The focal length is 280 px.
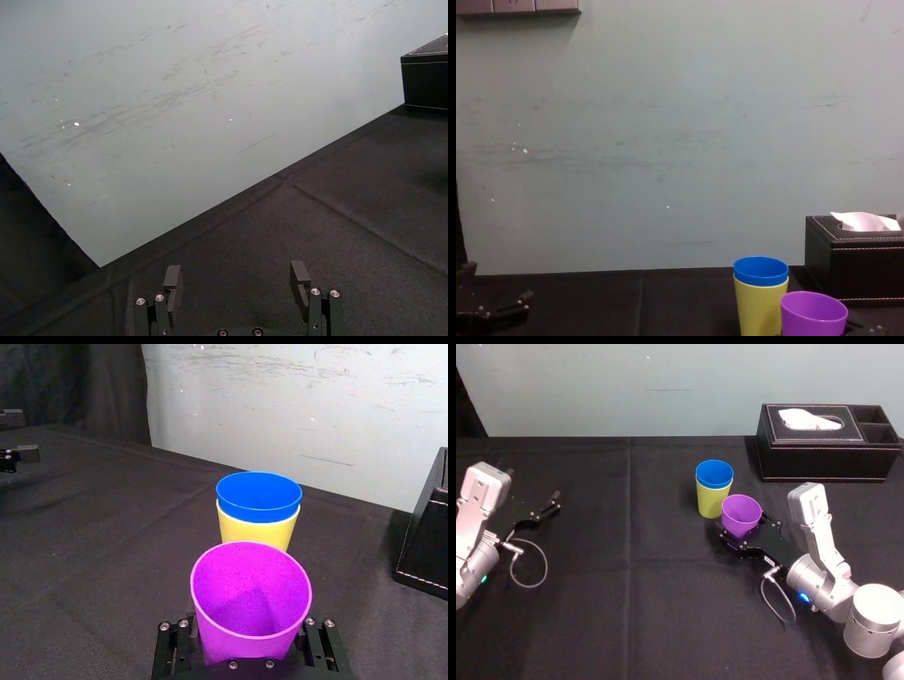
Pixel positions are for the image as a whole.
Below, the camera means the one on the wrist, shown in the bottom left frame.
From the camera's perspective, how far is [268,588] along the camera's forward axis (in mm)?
171

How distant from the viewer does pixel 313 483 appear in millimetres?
688

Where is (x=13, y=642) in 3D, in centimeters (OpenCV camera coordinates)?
(-15.4, 9.2, 19.8)

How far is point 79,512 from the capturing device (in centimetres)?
35.3

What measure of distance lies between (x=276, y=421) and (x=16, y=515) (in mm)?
561

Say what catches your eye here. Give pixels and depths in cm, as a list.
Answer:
- purple cup (250, 599): 17.9 cm

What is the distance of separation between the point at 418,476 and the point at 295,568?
54.1 centimetres

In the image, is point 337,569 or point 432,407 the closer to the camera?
point 337,569

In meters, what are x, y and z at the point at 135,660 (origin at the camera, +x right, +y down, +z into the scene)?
(-0.063, 0.099, 0.188)

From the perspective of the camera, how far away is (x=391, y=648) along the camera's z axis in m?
0.20

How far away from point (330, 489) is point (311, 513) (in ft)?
1.15

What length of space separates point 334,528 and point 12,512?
40.6 cm

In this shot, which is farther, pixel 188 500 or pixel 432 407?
pixel 432 407

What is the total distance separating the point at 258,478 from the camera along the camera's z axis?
23.3 centimetres

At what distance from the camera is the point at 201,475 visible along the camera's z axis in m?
0.45

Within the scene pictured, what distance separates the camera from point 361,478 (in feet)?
2.03

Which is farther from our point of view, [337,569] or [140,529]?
[140,529]

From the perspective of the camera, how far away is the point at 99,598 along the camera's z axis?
0.23 m
